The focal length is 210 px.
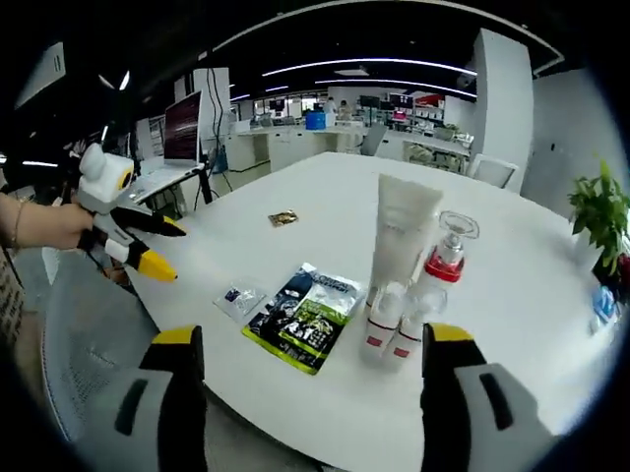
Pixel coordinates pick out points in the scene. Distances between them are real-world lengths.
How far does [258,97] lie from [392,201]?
6223 mm

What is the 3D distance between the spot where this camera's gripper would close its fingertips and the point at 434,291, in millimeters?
88

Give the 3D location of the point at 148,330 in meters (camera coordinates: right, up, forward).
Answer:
(-0.256, -0.149, 0.220)

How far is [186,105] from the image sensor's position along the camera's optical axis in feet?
1.56

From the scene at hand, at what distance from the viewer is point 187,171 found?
505 mm

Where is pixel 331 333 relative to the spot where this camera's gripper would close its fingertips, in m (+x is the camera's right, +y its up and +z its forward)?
(0.012, -0.067, 0.110)

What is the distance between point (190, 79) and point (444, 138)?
13.689 ft

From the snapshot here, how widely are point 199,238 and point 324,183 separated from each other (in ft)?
1.46

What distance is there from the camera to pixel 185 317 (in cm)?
25.9

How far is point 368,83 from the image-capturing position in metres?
4.44

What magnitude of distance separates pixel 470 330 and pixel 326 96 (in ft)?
20.41

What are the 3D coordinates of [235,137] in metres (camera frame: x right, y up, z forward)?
(-1.393, 1.793, 3.278)

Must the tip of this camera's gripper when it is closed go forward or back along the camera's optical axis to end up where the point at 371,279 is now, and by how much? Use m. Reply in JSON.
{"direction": "forward", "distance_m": 0.092}

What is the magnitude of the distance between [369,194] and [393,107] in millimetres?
4735

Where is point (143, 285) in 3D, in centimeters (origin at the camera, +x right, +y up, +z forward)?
(-34.5, -10.2, 30.8)

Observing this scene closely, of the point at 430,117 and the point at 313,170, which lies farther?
the point at 430,117

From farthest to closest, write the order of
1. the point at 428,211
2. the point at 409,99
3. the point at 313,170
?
the point at 409,99 → the point at 313,170 → the point at 428,211

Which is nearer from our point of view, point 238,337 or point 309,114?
point 238,337

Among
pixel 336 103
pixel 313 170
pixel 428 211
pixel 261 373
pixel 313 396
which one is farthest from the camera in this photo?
pixel 336 103

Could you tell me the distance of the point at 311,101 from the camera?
16.293 feet

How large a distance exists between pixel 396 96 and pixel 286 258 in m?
5.07

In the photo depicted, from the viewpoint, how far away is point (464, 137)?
3214mm

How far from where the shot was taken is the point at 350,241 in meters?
0.41

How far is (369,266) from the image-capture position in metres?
0.34

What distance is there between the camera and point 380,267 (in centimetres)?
20.0

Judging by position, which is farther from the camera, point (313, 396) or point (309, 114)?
point (309, 114)

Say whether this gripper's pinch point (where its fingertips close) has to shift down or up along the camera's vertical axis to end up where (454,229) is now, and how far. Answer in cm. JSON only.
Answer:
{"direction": "up", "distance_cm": 6.0}
